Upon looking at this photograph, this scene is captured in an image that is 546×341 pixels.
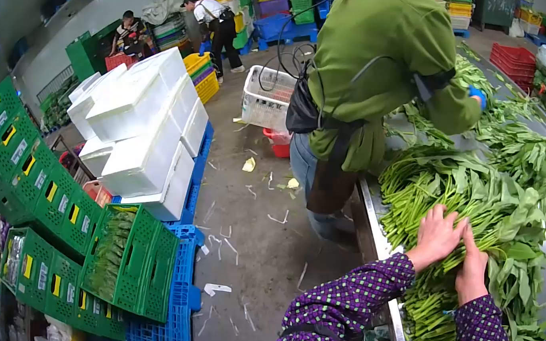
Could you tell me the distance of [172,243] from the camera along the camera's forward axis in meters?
1.512

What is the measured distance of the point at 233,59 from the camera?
3539 mm

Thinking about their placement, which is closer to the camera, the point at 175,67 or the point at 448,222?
the point at 448,222

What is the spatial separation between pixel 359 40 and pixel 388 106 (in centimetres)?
18.5

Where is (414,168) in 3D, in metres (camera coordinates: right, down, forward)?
(0.421, 0.000, 0.648)

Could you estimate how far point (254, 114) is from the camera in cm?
179.4

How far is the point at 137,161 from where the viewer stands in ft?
4.552

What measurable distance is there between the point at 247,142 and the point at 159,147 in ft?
3.060

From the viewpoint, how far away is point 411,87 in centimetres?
49.4

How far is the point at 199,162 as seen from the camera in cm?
217.1

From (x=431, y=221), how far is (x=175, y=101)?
1909 mm

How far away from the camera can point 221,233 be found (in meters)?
1.719

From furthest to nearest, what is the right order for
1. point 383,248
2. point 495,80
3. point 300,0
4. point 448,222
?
point 300,0 > point 495,80 > point 383,248 > point 448,222

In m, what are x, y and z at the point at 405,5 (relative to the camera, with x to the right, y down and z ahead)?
(0.251, -0.335, 0.356)

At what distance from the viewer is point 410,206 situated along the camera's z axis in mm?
558

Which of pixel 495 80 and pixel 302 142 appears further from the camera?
pixel 495 80

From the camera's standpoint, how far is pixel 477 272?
0.278 meters

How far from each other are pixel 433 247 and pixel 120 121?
69.35 inches

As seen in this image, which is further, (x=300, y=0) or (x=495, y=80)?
(x=300, y=0)

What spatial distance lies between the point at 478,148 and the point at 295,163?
74.9cm

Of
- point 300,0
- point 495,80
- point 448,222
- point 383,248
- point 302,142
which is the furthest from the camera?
point 300,0

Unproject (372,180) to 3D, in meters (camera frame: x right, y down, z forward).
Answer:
(0.320, 0.036, 0.744)

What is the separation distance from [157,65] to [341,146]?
1656 mm
